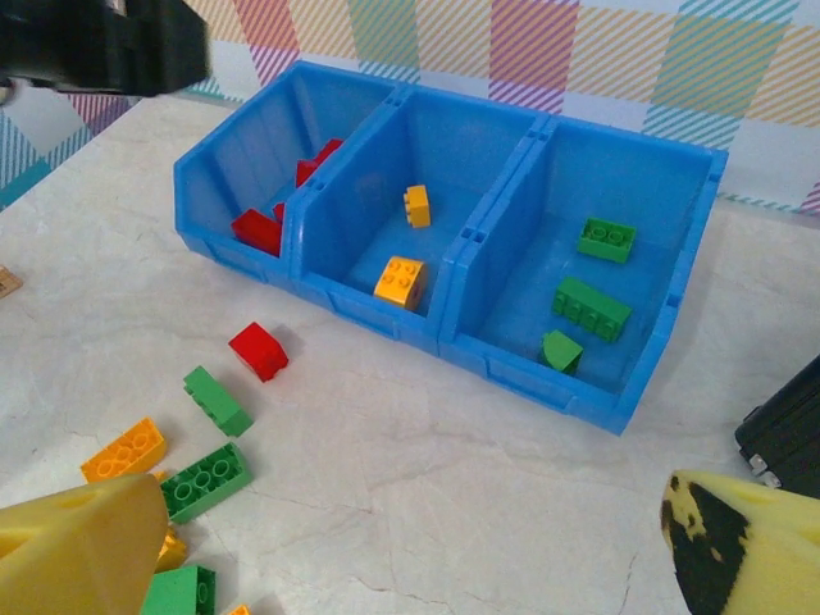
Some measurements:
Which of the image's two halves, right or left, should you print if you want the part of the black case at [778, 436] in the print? Right.
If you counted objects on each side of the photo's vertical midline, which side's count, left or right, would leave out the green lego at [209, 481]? Right.
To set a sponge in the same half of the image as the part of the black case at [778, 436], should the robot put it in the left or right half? Right.
